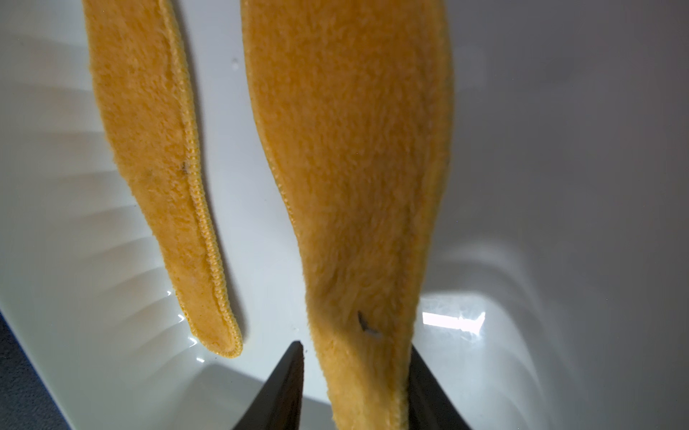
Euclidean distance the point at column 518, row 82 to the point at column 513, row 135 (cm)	1.5
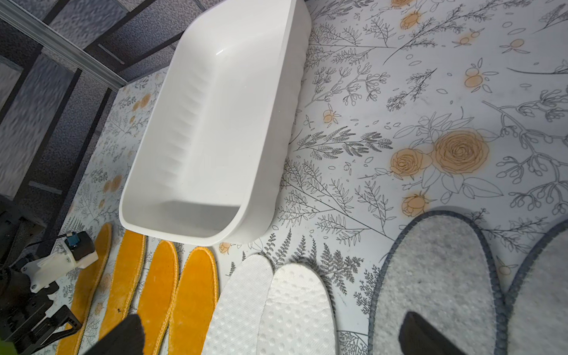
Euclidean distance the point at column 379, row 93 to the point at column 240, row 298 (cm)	25.8
